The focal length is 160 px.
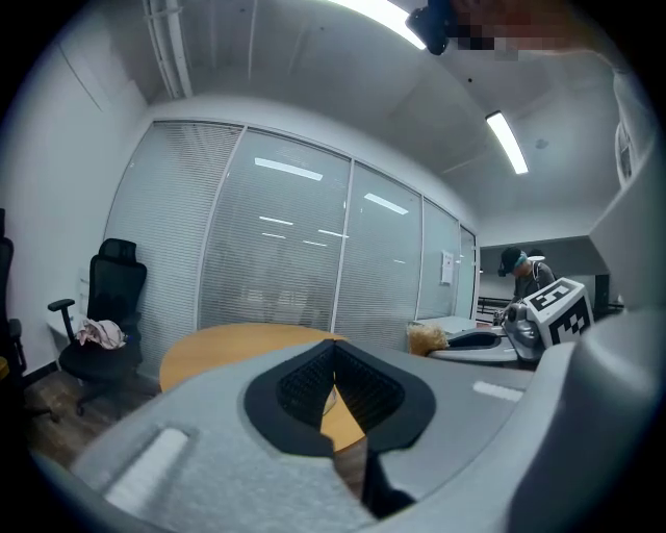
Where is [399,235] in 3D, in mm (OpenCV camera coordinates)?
(751, -300, 1695)

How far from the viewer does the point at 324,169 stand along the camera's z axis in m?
1.38

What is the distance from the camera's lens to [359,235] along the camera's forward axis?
1.48 meters

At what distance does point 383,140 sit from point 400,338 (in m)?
2.53

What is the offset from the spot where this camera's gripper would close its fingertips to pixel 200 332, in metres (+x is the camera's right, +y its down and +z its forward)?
(-0.730, 0.331, 0.551)

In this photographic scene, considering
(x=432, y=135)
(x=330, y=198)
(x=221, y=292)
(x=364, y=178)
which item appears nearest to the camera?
(x=221, y=292)

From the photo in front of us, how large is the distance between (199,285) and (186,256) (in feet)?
0.80

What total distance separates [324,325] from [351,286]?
0.42 m

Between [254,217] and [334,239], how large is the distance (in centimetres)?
69.8

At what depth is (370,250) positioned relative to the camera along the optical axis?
1.52 metres

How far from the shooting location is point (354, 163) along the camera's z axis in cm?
151.6

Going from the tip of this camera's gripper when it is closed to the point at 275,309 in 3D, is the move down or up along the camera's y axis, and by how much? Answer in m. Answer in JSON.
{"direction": "down", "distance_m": 0.322}

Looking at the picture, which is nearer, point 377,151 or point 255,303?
point 255,303

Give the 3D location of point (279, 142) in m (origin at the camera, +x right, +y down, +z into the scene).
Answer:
(-0.506, -1.135, 1.228)

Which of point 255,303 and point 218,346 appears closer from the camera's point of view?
point 218,346

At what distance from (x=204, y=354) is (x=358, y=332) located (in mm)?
1257

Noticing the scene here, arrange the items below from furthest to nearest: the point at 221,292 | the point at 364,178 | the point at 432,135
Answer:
the point at 432,135 > the point at 364,178 > the point at 221,292

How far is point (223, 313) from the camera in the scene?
39.89 inches

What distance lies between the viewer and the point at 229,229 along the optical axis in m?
1.06

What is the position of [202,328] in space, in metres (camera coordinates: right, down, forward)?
(-0.996, 0.508, 0.941)

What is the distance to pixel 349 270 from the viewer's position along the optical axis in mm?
1417

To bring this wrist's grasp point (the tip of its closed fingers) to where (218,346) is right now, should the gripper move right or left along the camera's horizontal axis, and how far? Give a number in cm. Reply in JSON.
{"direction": "left", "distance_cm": 54.8}

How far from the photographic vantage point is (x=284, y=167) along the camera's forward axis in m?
1.24

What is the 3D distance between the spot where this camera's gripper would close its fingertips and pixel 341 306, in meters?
1.31

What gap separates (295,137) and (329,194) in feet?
2.20

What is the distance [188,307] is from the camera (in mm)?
908

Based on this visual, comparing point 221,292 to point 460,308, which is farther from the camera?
point 460,308
